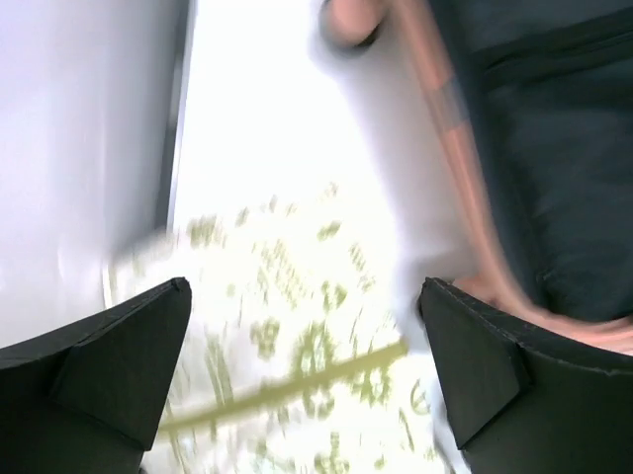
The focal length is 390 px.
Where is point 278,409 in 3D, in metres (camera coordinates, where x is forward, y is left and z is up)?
(0.351, 0.037, -0.152)

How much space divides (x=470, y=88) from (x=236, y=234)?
23.8cm

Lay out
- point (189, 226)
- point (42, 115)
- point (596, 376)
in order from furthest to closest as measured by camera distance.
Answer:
point (189, 226) → point (42, 115) → point (596, 376)

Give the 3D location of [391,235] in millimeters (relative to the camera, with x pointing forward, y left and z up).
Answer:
(384, -71, 7)

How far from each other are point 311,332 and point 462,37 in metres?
0.284

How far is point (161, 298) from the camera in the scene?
0.123m

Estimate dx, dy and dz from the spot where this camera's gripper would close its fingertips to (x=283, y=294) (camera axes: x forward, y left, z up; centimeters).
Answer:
(21.6, 2.8, -3.3)

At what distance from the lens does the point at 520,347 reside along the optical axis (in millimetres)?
79

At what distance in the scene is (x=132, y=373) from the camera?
10.4 cm

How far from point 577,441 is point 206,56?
438 mm

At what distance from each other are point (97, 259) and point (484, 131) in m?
0.379

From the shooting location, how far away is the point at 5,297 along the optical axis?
0.288m

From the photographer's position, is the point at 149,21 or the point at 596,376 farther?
the point at 149,21

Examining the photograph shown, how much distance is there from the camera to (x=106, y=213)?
39.9 cm

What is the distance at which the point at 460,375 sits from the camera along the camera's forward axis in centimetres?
10.9

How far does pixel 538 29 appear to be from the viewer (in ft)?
1.003

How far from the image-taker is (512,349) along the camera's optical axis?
0.080 meters

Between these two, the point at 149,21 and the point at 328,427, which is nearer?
the point at 328,427

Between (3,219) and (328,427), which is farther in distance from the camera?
(328,427)

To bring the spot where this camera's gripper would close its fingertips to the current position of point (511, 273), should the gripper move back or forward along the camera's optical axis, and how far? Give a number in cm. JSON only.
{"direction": "forward", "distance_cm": 13.2}

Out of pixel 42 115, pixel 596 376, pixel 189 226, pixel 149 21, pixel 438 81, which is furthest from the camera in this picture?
pixel 149 21

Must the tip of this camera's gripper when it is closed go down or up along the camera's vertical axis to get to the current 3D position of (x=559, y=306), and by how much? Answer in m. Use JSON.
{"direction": "down", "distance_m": 0.031}

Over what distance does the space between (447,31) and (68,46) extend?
32.5 cm

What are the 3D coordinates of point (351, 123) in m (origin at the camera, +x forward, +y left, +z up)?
(0.388, -0.032, 0.119)

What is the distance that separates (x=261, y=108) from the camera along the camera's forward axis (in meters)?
0.396

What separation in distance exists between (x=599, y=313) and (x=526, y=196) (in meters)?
0.101

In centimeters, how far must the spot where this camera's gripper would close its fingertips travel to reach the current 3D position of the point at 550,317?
22.1
